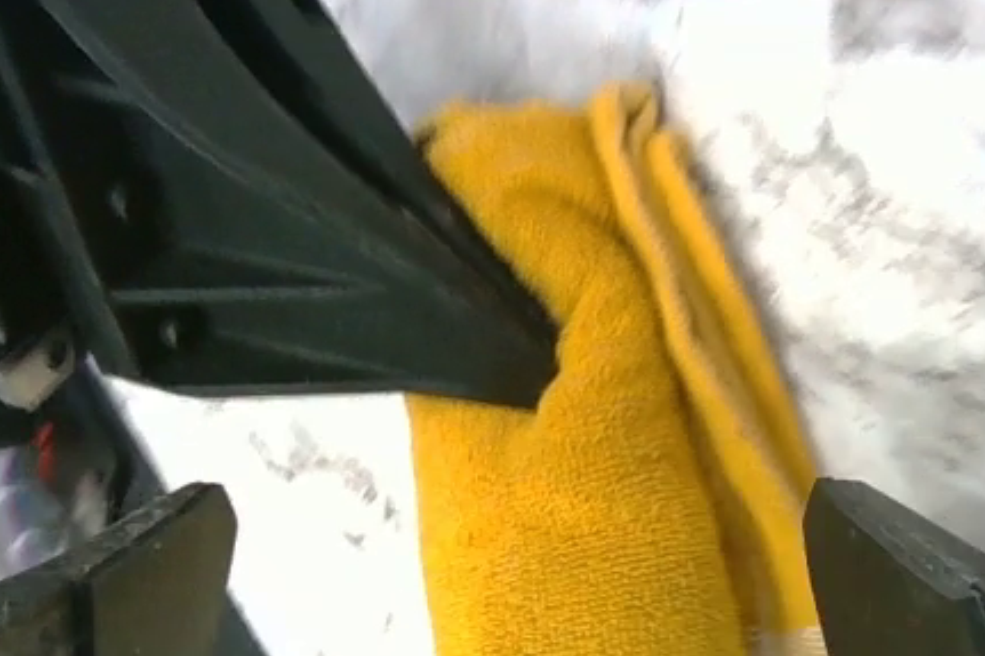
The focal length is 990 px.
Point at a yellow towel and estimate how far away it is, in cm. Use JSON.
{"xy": [611, 504], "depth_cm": 16.7}
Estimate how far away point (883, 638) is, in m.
0.118
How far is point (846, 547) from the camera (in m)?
0.132
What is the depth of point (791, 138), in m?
0.173
